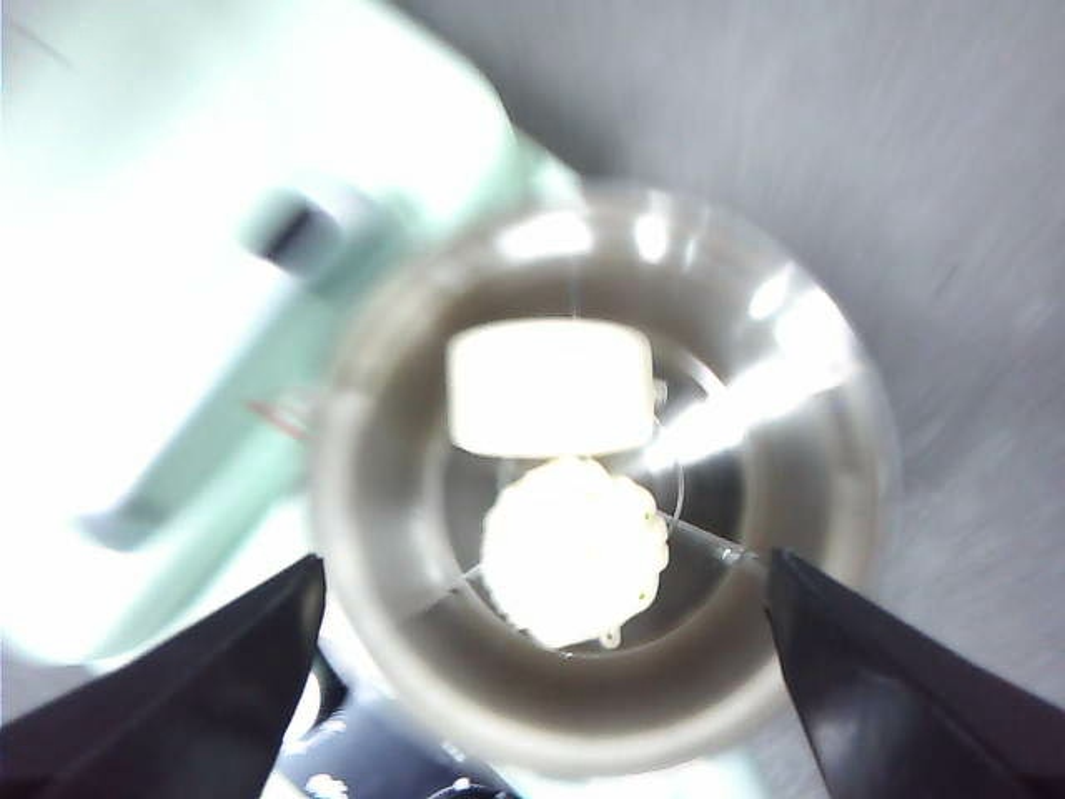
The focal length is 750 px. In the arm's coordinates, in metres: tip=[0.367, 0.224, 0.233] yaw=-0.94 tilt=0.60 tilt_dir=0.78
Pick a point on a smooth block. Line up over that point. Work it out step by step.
Smooth block: at (549, 387)
Where the gripper would land: (578, 572)
Error right in the image ≈ -0.008 m
Error up in the image ≈ 0.052 m
Image right, in the arm's axes = (cos(yaw), sin(yaw)) = (cos(-0.94), sin(-0.94)) = (0.590, -0.808)
Image up, in the arm's axes = (-sin(yaw), cos(yaw)) = (0.808, 0.590)
Move = error right · image right + error up · image up = -0.008 · (0.590, -0.808) + 0.052 · (0.808, 0.590) = (0.037, 0.037) m
Target = tip + move = (0.367, 0.224) + (0.037, 0.037) = (0.404, 0.261) m
Distance to move = √(0.037² + 0.037²) = 0.052 m
Lined up before the move (within 0.02 m)? 0.052 ≥ 0.02, so no
